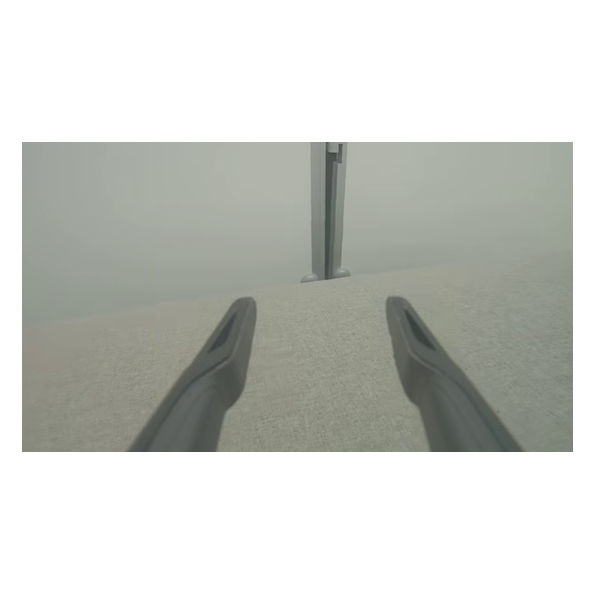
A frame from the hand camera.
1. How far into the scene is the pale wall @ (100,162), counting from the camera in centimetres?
52.6 centimeters
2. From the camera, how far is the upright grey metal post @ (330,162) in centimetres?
62.2 centimeters
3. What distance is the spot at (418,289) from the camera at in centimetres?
36.5 centimeters
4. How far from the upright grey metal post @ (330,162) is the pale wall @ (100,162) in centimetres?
38.7 centimeters
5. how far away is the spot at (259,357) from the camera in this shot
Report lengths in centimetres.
26.8 centimeters
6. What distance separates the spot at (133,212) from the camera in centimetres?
57.2 centimeters
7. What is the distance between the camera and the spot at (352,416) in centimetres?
21.1 centimeters
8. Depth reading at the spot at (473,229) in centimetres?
75.2 centimeters
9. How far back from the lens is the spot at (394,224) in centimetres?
70.6 centimeters
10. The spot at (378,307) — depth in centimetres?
33.2 centimeters
